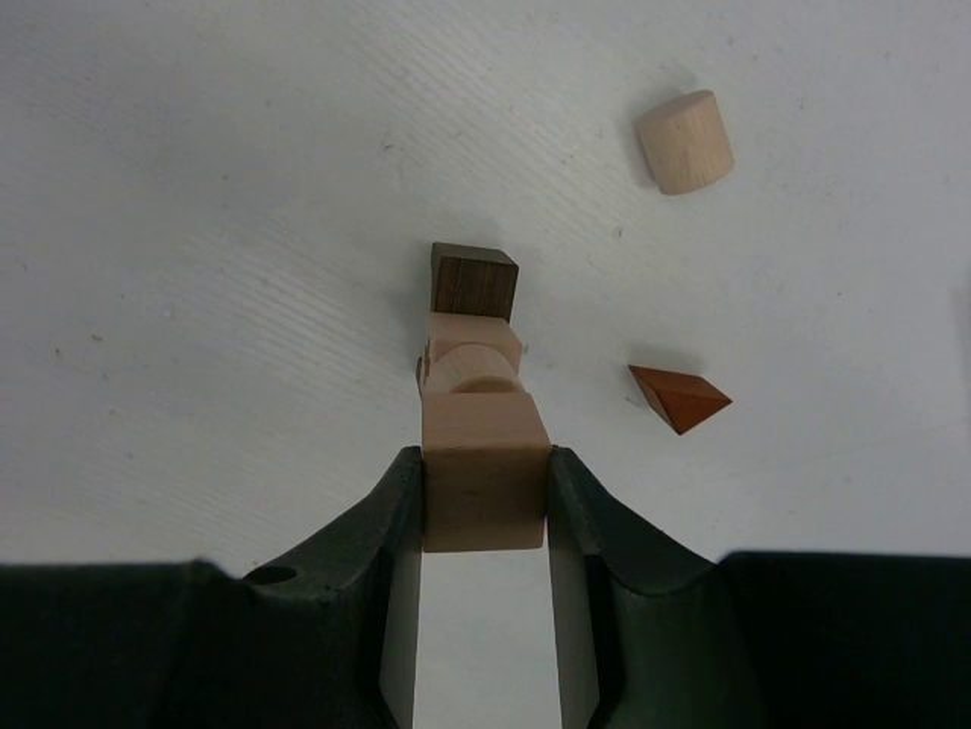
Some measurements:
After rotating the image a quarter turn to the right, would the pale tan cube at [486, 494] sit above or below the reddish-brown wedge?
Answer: above
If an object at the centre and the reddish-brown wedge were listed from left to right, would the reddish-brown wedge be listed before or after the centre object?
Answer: after
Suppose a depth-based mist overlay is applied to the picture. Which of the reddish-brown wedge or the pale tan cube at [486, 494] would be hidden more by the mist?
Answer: the reddish-brown wedge
